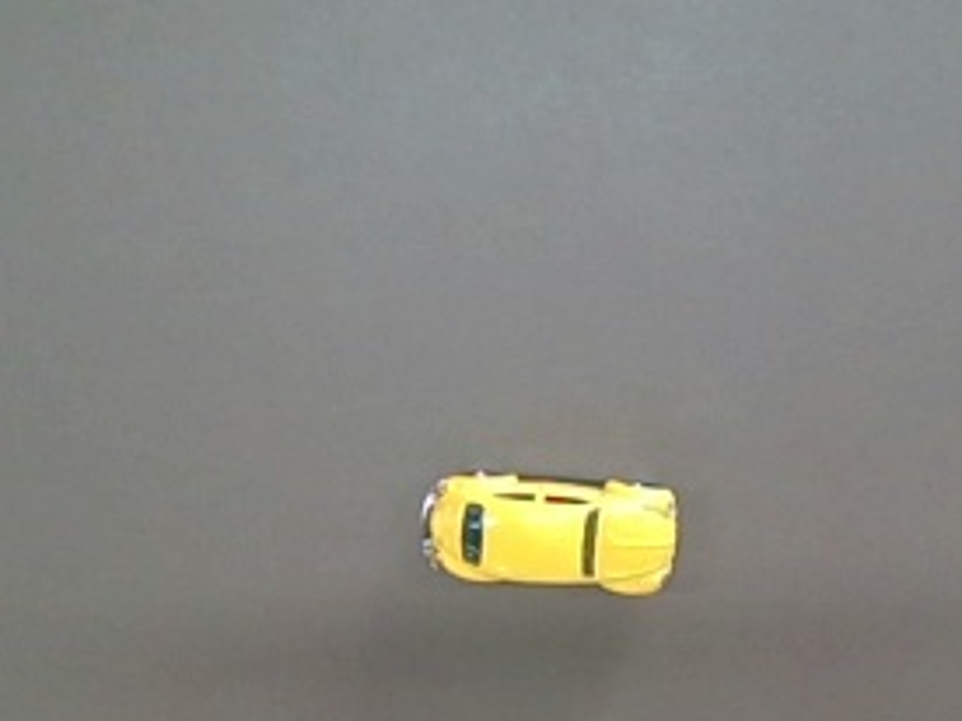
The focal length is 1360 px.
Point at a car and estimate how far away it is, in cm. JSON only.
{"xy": [550, 533], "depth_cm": 56.8}
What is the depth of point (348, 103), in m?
0.57
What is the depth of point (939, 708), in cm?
61.7
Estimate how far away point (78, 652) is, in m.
0.62
